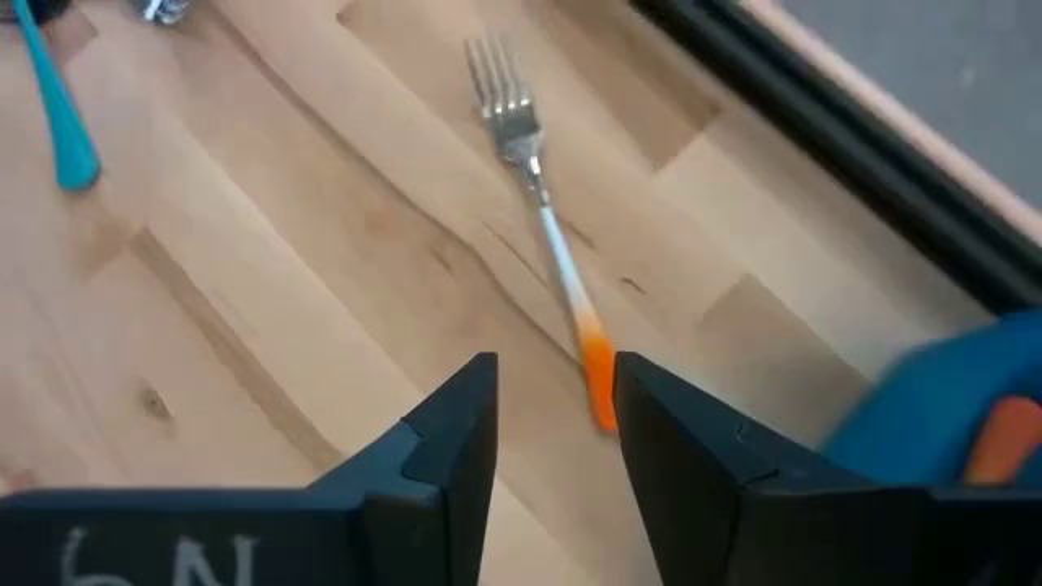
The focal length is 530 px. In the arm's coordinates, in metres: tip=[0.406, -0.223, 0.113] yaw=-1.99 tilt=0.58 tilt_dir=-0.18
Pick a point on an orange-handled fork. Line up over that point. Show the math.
Orange-handled fork: pixel (505, 95)
Spot straight below the gripper: (584, 392)
Offset right in the picture ≈ -0.033 m
Offset up in the picture ≈ 0.132 m
Picture right, in the arm's axes = (cos(yaw), sin(yaw)) = (cos(-1.99), sin(-1.99)) = (-0.407, -0.913)
Picture up, in the arm's axes = (-sin(yaw), cos(yaw)) = (0.913, -0.407)
Move = offset right × picture right + offset up × picture up = -0.033 × (-0.407, -0.913) + 0.132 × (0.913, -0.407) = (0.134, -0.024) m
Goal = tip + move = (0.406, -0.223) + (0.134, -0.024) = (0.540, -0.247) m
Length of the move = √(0.134² + (-0.024)²) = 0.136 m
Lined up to begin with (within 0.02 m)? 0.136 ≥ 0.02, so no
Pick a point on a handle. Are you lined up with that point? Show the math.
Handle: pixel (595, 347)
Spot straight below the gripper: (584, 392)
Offset right in the picture ≈ 0.005 m
Offset up in the picture ≈ 0.019 m
Picture right, in the arm's axes = (cos(yaw), sin(yaw)) = (cos(-1.99), sin(-1.99)) = (-0.407, -0.913)
Picture up, in the arm's axes = (-sin(yaw), cos(yaw)) = (0.913, -0.407)
Move = offset right × picture right + offset up × picture up = 0.005 × (-0.407, -0.913) + 0.019 × (0.913, -0.407) = (0.015, -0.012) m
Goal = tip + move = (0.406, -0.223) + (0.015, -0.012) = (0.421, -0.235) m
Length of the move = √(0.015² + (-0.012)²) = 0.019 m
Lined up (within 0.02 m)? 0.019 < 0.02, so yes
